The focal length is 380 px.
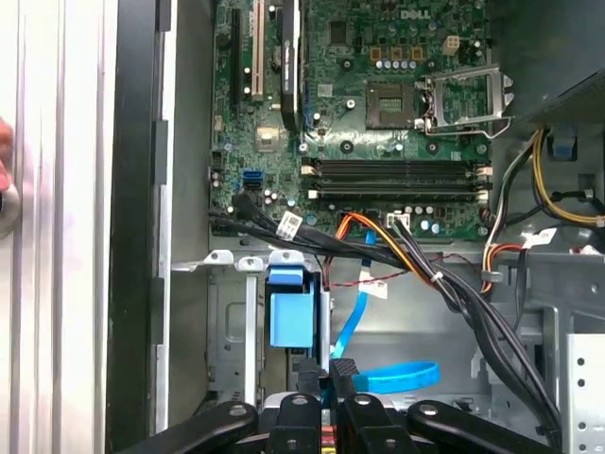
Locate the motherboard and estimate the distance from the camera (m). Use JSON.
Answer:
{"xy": [378, 104], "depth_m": 0.331}

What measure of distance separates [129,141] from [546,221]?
33.6cm

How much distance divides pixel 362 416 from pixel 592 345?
0.142 meters

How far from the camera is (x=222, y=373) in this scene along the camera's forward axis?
0.339 meters

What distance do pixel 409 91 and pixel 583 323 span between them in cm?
22.2

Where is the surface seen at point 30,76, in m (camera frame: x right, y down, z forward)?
(-0.264, -0.152, 0.363)

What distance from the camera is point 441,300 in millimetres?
341

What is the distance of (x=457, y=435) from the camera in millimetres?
98

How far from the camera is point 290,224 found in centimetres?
25.8

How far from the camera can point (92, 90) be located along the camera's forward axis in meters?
0.361

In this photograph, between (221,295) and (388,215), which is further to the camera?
(221,295)

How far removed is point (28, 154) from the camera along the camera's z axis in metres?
0.359

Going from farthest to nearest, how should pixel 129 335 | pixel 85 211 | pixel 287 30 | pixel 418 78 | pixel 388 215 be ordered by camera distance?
pixel 85 211
pixel 418 78
pixel 388 215
pixel 287 30
pixel 129 335

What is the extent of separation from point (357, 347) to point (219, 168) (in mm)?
201

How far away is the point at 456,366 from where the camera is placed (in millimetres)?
337

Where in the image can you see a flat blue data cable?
[402,376]

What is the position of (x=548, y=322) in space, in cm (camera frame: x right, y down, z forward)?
(21.0, 7.7, 31.4)

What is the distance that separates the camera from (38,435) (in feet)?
1.140

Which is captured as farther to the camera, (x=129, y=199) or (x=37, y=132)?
(x=37, y=132)
